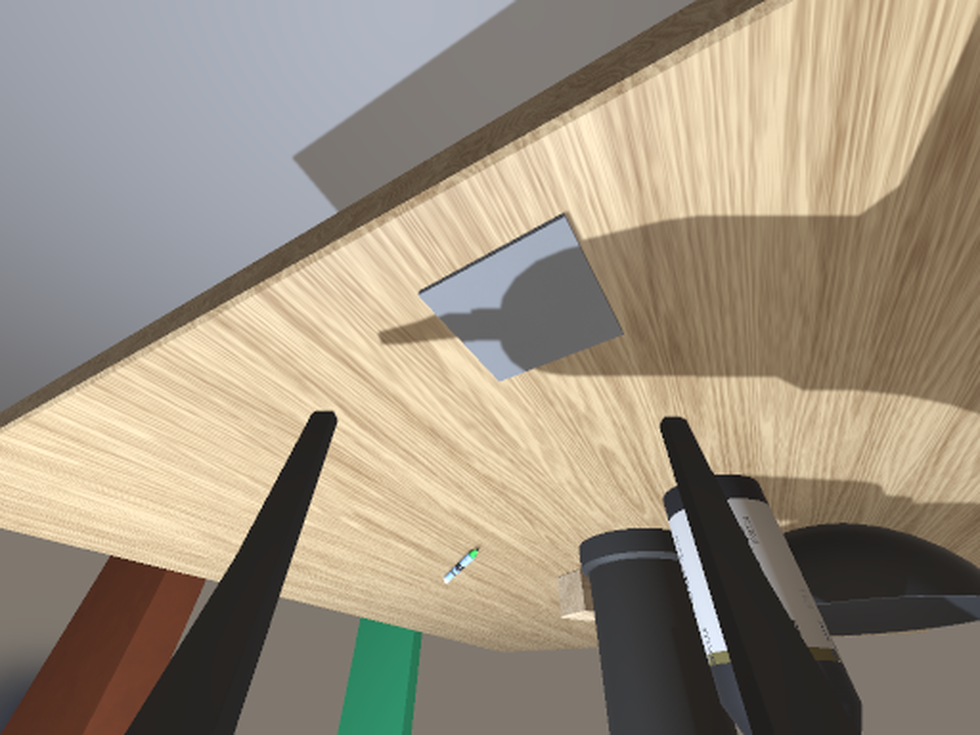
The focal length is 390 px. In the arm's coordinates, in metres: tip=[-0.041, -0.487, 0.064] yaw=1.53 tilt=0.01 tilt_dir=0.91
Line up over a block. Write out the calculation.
Block: at (575, 596)
Spot straight below the gripper: (497, 349)
Error right in the picture: about 0.079 m
Error up in the picture: about -0.324 m
Picture right, in the arm's axes = (cos(yaw), sin(yaw)) = (cos(1.53), sin(1.53)) = (0.041, 0.999)
Picture up, in the arm's axes = (-sin(yaw), cos(yaw)) = (-0.999, 0.041)
Move = error right * picture right + error up * picture up = 0.079 * (0.041, 0.999) + (-0.324) * (-0.999, 0.041) = (0.327, 0.066) m
Goal = tip + move = (-0.041, -0.487) + (0.327, 0.066) = (0.286, -0.421) m
Length of the move = sqrt(0.327^2 + 0.066^2) = 0.334 m
Lined up already (within 0.02 m)? 0.334 >= 0.02, so no
